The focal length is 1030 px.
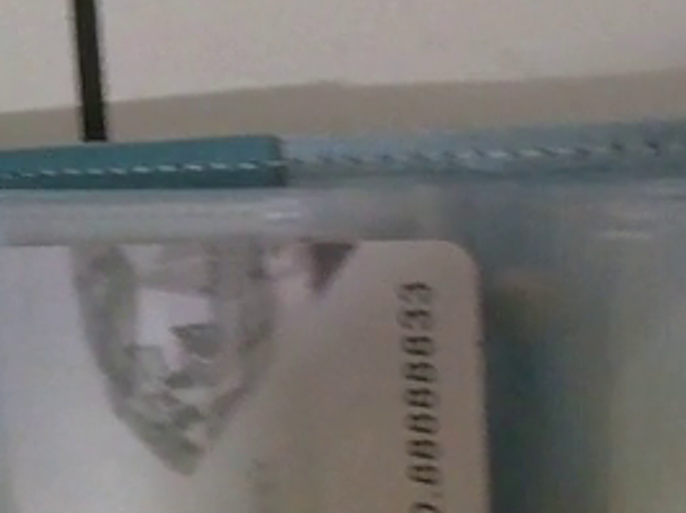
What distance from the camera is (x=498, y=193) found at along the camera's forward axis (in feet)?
0.322

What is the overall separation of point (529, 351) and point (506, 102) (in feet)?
0.079

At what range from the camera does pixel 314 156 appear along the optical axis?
0.107 m

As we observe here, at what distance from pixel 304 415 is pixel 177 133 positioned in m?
0.037

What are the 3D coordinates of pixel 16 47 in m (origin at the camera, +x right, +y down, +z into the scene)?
(-0.039, -0.025, 0.123)

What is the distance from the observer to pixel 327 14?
106 mm

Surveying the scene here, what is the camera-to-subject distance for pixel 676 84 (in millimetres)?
93

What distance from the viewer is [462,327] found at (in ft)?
0.290

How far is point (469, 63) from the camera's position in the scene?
0.100m

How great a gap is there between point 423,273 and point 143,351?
0.103 ft

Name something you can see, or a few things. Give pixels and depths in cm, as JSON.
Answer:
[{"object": "white credit card", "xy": [335, 441], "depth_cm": 9.4}]

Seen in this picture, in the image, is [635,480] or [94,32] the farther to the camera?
[94,32]

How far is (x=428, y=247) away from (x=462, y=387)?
1.2 centimetres

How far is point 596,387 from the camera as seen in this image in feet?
0.308

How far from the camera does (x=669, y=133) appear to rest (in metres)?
0.093

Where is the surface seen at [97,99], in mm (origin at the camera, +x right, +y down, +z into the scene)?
(-28, -18, 118)
